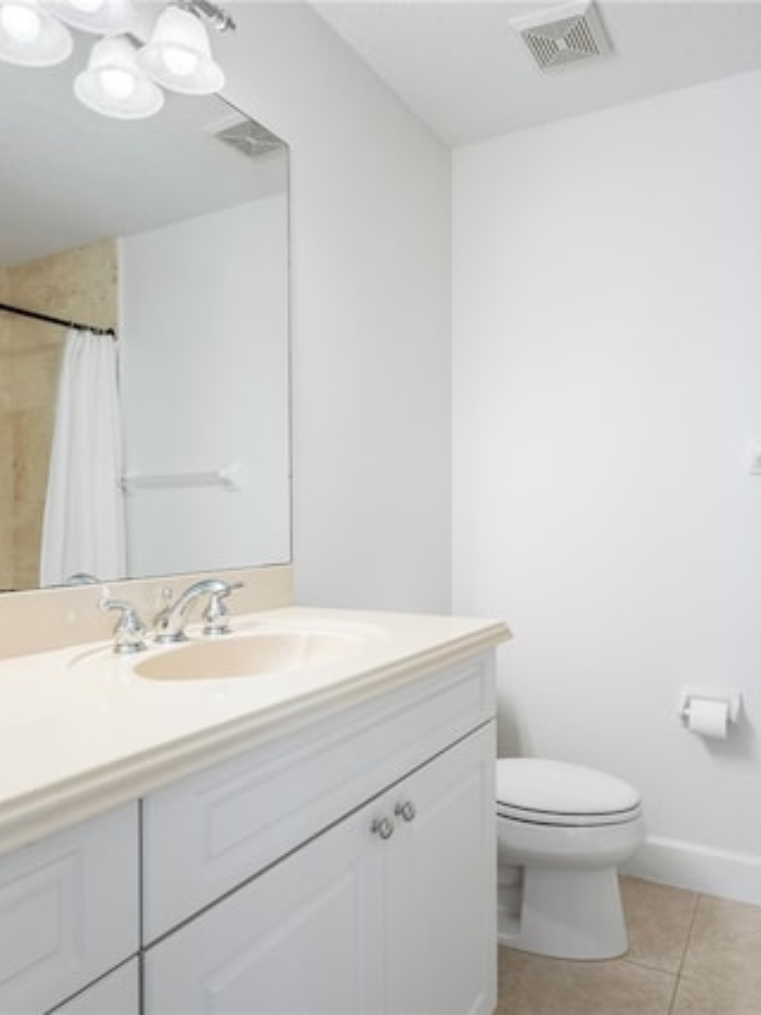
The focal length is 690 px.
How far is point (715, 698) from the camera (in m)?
1.973
